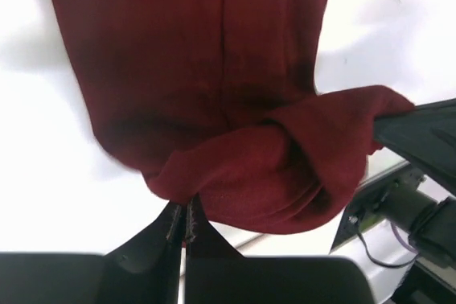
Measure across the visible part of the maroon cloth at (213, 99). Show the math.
Physical size ~ 19.9 cm
Edges: (84, 99), (405, 99)
Size in pixels = 405 - 84 = 321 px
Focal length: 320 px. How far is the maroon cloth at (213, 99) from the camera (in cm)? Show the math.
Depth = focal length * physical size / size in pixels = 320 * 19.9 / 321 = 19.8 cm
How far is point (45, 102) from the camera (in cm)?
18.4
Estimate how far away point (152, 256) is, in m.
0.075
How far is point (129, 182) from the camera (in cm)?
24.4
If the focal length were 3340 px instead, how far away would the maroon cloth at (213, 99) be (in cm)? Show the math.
Depth = focal length * physical size / size in pixels = 3340 * 19.9 / 321 = 207.1 cm
